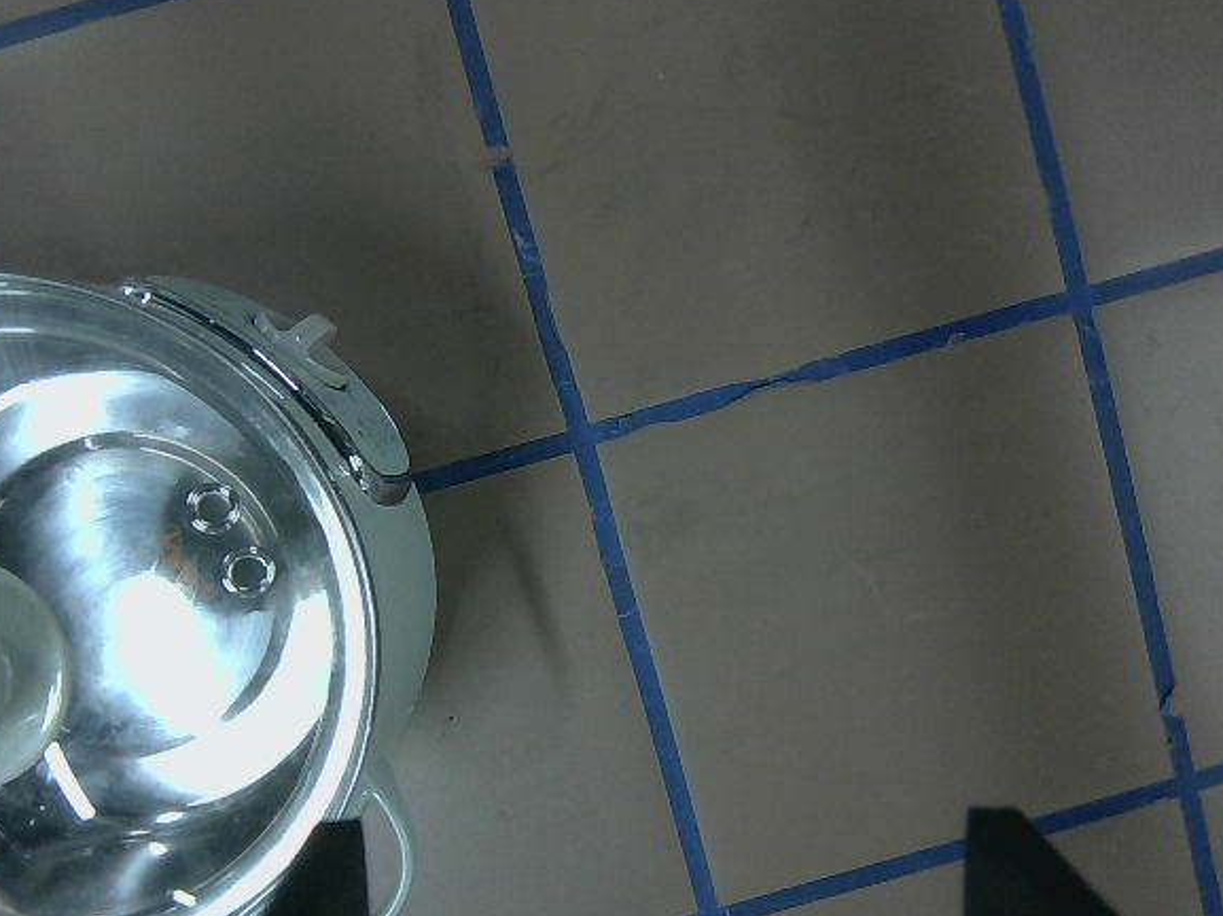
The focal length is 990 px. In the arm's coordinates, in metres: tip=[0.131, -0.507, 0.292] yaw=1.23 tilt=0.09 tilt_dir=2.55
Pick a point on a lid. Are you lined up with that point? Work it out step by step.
Lid: pixel (140, 618)
Going straight down, the gripper lands at: (599, 592)
Gap right in the picture ~ -0.190 m
Gap up in the picture ~ 0.000 m
Picture right, in the arm's axes = (cos(yaw), sin(yaw)) = (cos(1.23), sin(1.23)) = (0.334, 0.942)
Picture up, in the arm's axes = (-sin(yaw), cos(yaw)) = (-0.942, 0.334)
Move = gap right * picture right + gap up * picture up = -0.190 * (0.334, 0.942) + 0.000 * (-0.942, 0.334) = (-0.063, -0.179) m
New position = tip + move = (0.131, -0.507) + (-0.063, -0.179) = (0.068, -0.686) m
Length of the move = sqrt((-0.063)**2 + (-0.179)**2) = 0.190 m
Lined up (within 0.02 m)? 0.190 >= 0.02, so no
